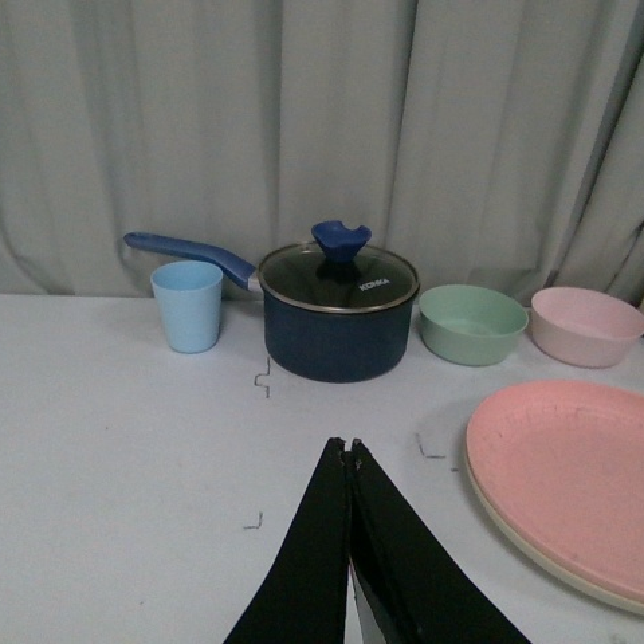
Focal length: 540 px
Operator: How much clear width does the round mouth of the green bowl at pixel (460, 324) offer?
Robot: Around 11.3 centimeters.
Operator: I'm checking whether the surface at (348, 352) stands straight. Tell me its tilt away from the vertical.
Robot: Around 6°.
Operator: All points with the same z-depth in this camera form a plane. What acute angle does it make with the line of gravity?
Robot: Around 31°.
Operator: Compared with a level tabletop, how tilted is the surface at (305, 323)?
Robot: Around 83°.
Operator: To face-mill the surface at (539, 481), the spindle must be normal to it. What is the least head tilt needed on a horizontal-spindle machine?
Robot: Around 88°.
